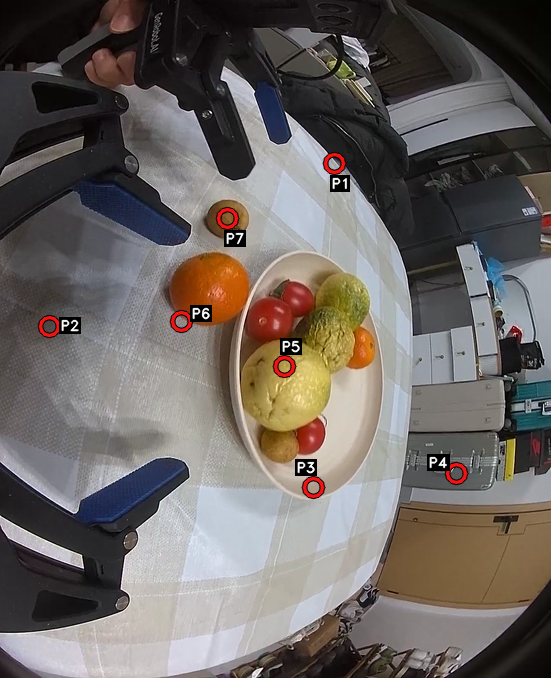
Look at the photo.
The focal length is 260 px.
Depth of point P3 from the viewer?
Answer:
I'd estimate 181 mm.
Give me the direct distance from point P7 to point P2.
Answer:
About 119 mm, straight-line.
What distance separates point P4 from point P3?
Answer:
I'd say 1472 mm.
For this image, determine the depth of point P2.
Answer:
Roughly 95 mm from the viewpoint.
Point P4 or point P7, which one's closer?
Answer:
Point P7 is closer.
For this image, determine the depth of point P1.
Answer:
I'd estimate 329 mm.
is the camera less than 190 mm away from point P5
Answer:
yes
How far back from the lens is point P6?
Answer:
Around 144 mm.
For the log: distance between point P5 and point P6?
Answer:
It's about 64 mm.
